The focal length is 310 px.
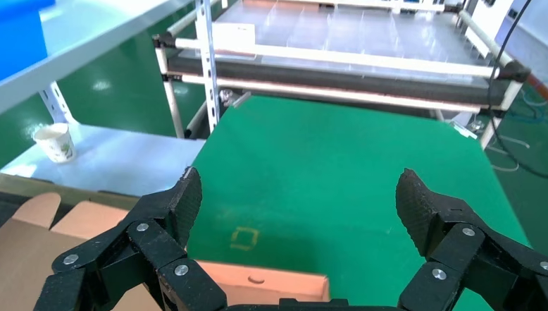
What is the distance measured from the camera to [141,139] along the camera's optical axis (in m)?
0.859

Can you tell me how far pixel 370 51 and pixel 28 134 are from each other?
2.087m

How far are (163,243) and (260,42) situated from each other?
1.051 meters

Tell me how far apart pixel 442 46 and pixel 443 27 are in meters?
0.239

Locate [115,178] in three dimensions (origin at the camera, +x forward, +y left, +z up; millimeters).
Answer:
(746, 380, -56)

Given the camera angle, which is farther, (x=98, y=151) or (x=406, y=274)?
(x=98, y=151)

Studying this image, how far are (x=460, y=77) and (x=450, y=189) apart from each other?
54.6cm

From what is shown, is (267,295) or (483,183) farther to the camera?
(483,183)

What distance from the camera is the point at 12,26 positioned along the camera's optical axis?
0.835ft

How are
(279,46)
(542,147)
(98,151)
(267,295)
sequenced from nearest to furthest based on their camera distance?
1. (267,295)
2. (98,151)
3. (279,46)
4. (542,147)

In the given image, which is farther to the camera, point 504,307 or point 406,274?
point 406,274

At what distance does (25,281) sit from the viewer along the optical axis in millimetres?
367

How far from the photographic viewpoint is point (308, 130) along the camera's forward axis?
68.5 cm

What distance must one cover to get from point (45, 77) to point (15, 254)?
0.237 m

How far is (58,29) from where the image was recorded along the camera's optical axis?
36.3cm

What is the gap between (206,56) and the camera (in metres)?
0.672

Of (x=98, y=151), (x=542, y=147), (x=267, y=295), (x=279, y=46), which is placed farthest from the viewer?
(x=542, y=147)

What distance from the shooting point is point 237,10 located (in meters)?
1.335

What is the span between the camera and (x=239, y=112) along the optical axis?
0.732 metres

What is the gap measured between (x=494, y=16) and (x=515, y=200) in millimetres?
1009

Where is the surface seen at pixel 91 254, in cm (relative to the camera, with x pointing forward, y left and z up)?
(9.9, 5.8, -3.2)

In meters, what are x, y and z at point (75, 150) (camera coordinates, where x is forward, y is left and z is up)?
(0.814, 0.520, 0.013)

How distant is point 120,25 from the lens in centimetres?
38.4
